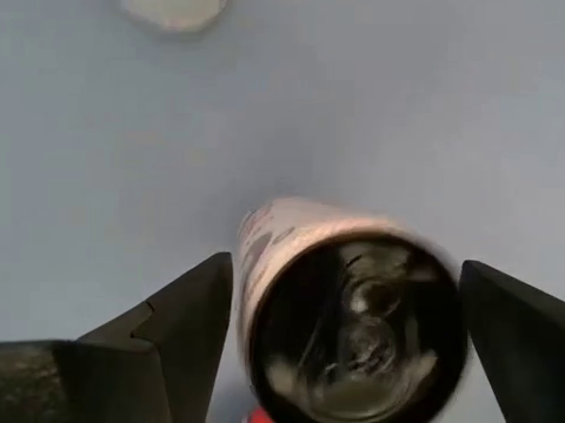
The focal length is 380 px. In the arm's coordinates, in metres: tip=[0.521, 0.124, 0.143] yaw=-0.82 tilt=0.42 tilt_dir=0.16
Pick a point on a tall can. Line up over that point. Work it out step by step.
Tall can: at (352, 333)
Going straight down, the gripper lands at: (352, 278)
Error right in the picture ≈ -0.003 m
Error up in the picture ≈ -0.012 m
Picture right, in the arm's axes = (cos(yaw), sin(yaw)) = (cos(-0.82), sin(-0.82)) = (0.682, -0.731)
Picture up, in the arm's axes = (-sin(yaw), cos(yaw)) = (0.731, 0.682)
Move = error right * picture right + error up * picture up = -0.003 * (0.682, -0.731) + (-0.012) * (0.731, 0.682) = (-0.011, -0.006) m
Target = tip + move = (0.521, 0.124) + (-0.011, -0.006) = (0.510, 0.118) m
Distance to move = sqrt((-0.011)^2 + (-0.006)^2) = 0.013 m
Lined up to begin with (within 0.02 m)? 0.013 < 0.02, so yes
